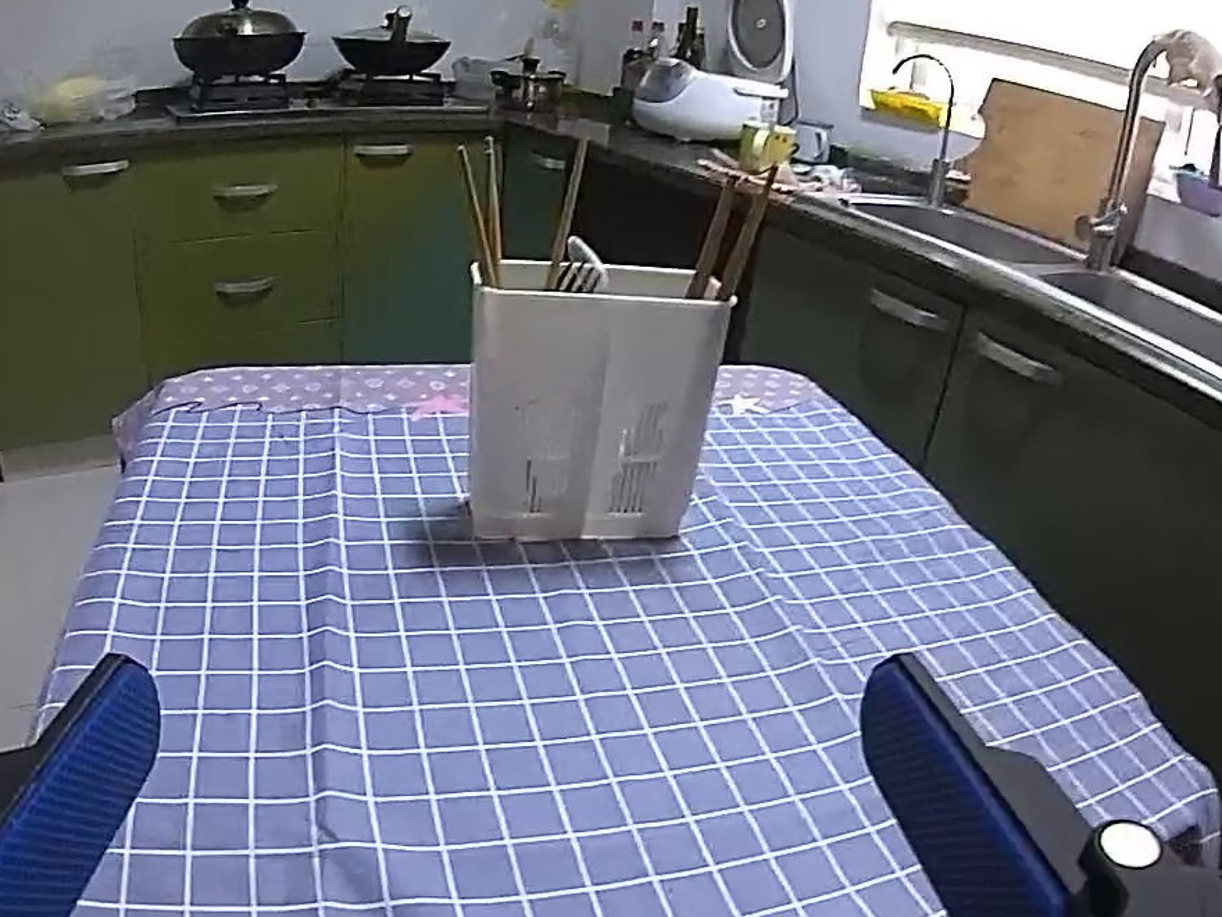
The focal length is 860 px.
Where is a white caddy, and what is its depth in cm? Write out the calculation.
Location: (600, 409)
Endpoints: (471, 398), (710, 403)
Size in pixels = √((710 - 471)² + (403 - 398)²) = 239 px
True size ≈ 13.8 cm
Distance = focal length × true size / size in pixels = 860 × 13.8 / 239 = 49.7 cm
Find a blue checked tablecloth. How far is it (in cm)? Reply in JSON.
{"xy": [586, 770], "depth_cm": 35.7}
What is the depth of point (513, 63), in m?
2.272
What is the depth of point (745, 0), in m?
1.811
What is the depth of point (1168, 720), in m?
0.728
